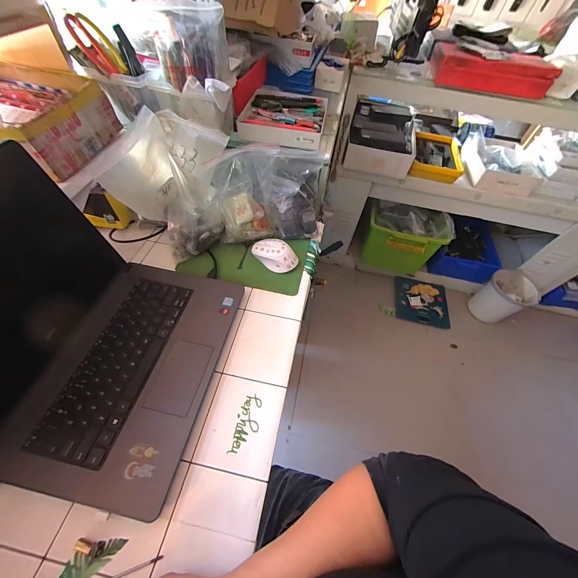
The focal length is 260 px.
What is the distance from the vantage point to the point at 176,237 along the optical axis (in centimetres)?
51.0

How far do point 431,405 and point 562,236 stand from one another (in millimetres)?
898

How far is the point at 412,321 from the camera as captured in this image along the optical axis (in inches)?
51.13

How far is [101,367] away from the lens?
377 mm

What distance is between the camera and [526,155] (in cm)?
108.3

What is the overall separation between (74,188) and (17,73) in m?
0.282

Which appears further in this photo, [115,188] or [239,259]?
[239,259]

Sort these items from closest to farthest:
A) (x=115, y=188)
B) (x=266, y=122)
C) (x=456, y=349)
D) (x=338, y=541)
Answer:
(x=338, y=541) → (x=115, y=188) → (x=266, y=122) → (x=456, y=349)

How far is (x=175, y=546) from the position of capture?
0.295 meters

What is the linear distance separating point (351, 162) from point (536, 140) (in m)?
0.773

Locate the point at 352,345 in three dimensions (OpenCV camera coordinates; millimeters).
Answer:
(316, 281, 1267)

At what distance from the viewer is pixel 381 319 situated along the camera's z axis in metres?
1.306

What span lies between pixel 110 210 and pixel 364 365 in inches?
45.54

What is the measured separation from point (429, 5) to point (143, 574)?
4.113 feet

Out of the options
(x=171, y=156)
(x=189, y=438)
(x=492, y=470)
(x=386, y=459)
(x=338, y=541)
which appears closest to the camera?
(x=338, y=541)

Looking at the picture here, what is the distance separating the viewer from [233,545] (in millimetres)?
297

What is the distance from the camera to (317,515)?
26.9cm

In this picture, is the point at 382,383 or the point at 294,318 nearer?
the point at 294,318

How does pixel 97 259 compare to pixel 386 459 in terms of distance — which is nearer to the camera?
pixel 386 459

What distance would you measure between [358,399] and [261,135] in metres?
1.129

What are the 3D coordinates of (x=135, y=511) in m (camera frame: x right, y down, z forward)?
(-0.179, 0.261, 0.300)

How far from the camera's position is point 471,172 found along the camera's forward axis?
40.06 inches

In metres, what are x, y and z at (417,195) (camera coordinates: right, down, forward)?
(0.540, -0.392, 1.076)
